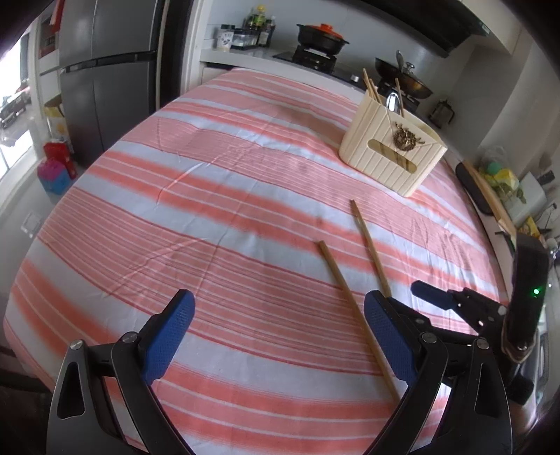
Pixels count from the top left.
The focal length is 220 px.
Comparing how far the cream utensil holder at (391, 154) and the wok at (402, 79) are from the camera, the farther is the wok.
Between pixel (223, 368) and pixel (230, 120), the one lying at greater depth is pixel (230, 120).
Along the camera's viewing axis, pixel (122, 311) is 132 mm out.
Pixel (135, 309) is at a depth of 138 mm.
